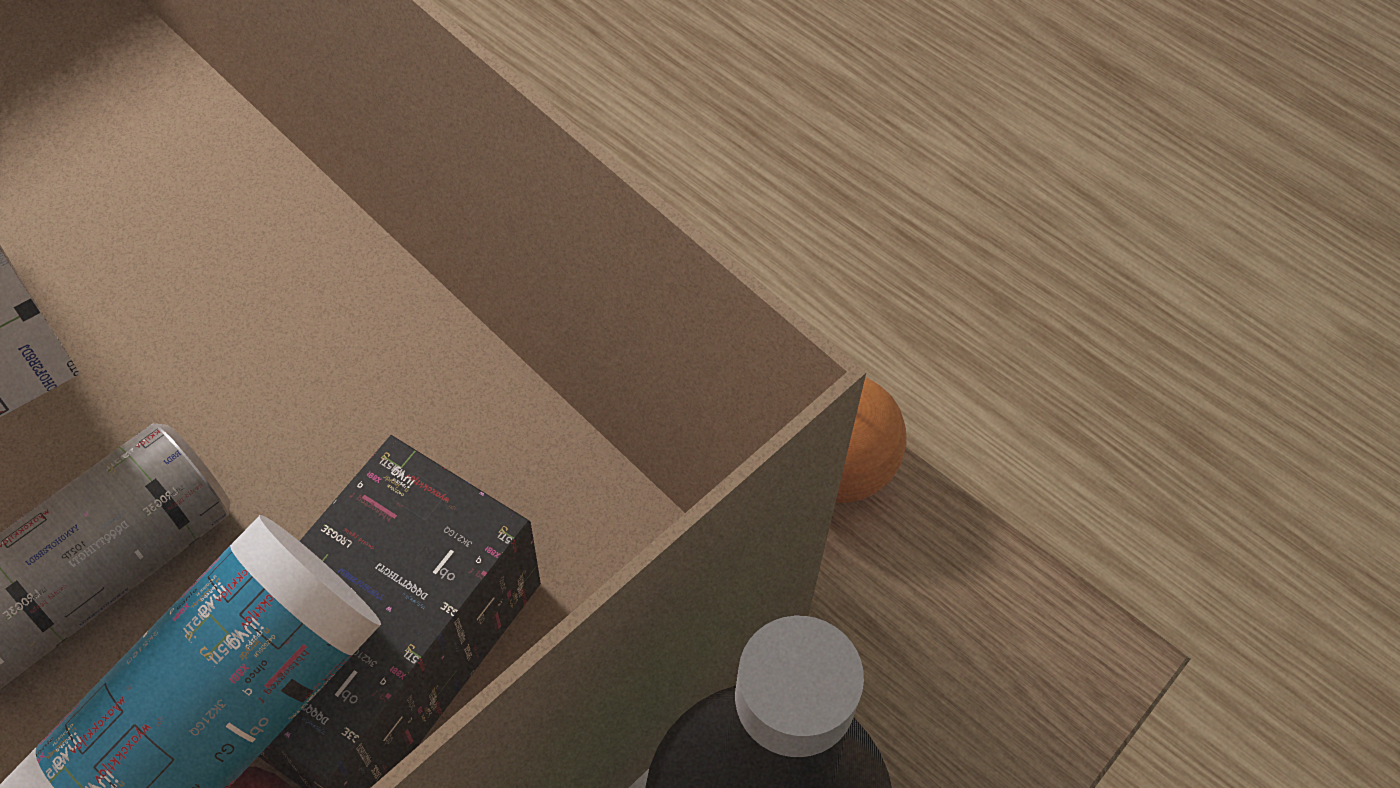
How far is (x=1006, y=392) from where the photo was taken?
6.008ft

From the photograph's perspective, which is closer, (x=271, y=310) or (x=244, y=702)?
(x=244, y=702)

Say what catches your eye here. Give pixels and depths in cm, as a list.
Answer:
- box (425,602): 61.7 cm

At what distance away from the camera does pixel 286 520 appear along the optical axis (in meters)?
0.709

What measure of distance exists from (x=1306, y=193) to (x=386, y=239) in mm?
1542

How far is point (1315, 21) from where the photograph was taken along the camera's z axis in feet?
7.026

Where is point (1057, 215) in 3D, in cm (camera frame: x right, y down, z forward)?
(45.7, -22.8, 196.3)

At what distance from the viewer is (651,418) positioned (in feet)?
2.197

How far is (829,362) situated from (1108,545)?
1309mm

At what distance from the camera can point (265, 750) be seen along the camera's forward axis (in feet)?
2.033

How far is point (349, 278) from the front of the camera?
0.775 metres

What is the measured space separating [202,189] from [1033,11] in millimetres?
1578

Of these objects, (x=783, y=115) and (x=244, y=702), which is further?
(x=783, y=115)

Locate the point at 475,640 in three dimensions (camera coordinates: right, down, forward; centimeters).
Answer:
(-9.6, 10.5, 65.3)

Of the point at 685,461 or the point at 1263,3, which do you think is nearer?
the point at 685,461

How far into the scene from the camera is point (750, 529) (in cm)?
52.6

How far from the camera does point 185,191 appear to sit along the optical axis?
80.0 cm

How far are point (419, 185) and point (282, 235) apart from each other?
4.66 inches
